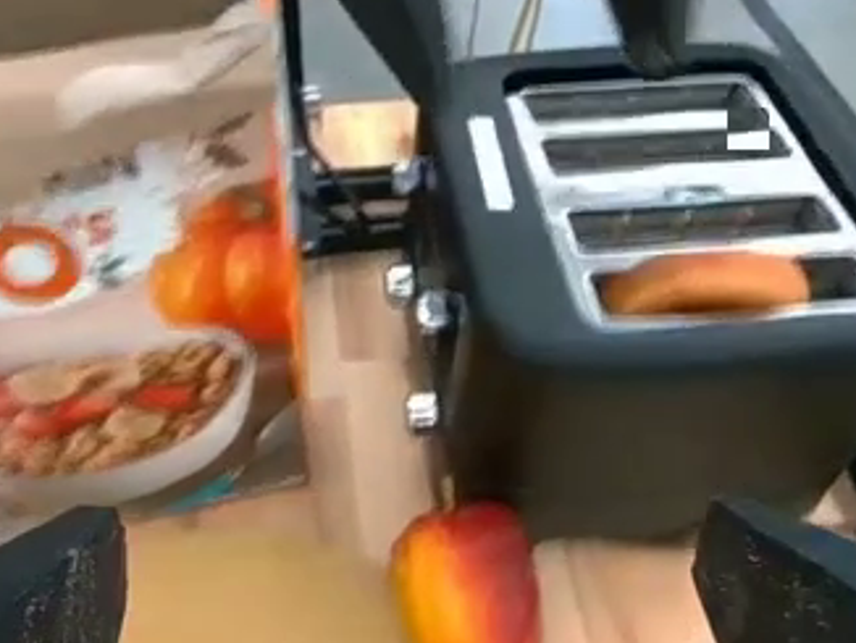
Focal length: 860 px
<question>Scanning the image column by column from right to left, which do you reach first, the apple or the toast round?</question>
<answer>the toast round</answer>
<question>From the camera's view, if a tape measure were pulled out from the apple to reach the gripper, which way would it extend, right or left?</question>
<answer>left</answer>
<question>If the gripper and the toast round were listed in the camera's left-to-right order, would the toast round come first?</question>
<answer>no</answer>
